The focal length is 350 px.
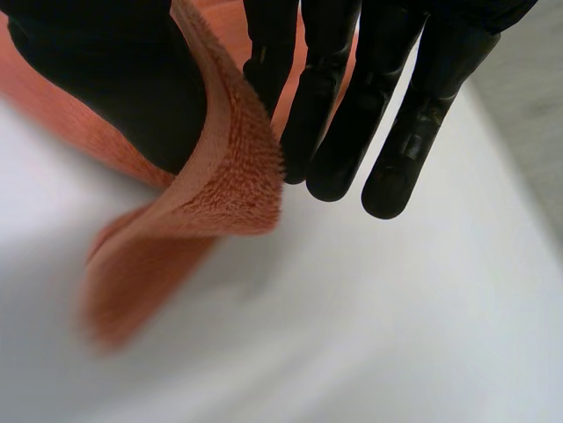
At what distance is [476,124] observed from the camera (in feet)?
1.641

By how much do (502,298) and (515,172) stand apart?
21.8 centimetres

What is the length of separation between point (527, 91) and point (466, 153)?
0.190 metres

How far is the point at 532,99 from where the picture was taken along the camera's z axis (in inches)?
21.01

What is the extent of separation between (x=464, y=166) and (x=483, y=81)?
22.5 cm

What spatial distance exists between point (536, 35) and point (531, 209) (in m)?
0.259

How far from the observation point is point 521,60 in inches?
20.99

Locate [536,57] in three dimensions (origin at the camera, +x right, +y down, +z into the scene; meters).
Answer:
(0.390, -0.228, 0.519)

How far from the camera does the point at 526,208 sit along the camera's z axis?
49.5 centimetres

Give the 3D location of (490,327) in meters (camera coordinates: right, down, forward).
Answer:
(0.221, 0.124, 0.358)

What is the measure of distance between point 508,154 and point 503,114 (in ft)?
0.321

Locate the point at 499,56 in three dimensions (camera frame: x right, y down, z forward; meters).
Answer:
(0.357, -0.245, 0.554)

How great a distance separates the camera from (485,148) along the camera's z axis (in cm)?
49.0

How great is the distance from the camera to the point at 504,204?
0.468m

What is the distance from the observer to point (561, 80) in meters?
0.503

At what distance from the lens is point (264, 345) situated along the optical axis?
24.8cm

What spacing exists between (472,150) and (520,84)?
176 millimetres

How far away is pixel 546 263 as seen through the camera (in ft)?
1.538
